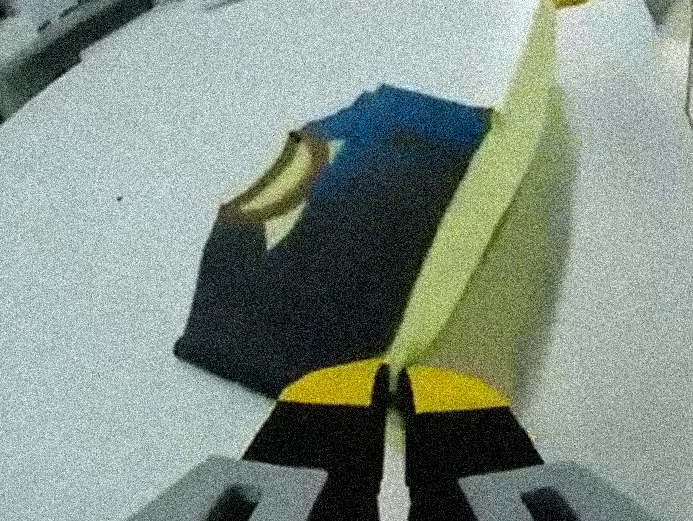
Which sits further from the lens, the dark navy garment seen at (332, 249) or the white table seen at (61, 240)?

The white table.

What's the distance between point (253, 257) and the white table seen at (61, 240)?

Approx. 252 millimeters.

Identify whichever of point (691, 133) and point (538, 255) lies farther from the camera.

Point (691, 133).

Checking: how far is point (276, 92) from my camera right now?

Approx. 505 millimeters.

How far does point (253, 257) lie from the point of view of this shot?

Approx. 335 millimeters.

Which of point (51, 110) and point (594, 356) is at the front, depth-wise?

Point (594, 356).

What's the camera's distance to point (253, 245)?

Approx. 343 millimeters.

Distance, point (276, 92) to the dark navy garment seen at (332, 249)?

Approx. 285 millimeters.

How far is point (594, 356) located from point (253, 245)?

Approx. 277 millimeters.

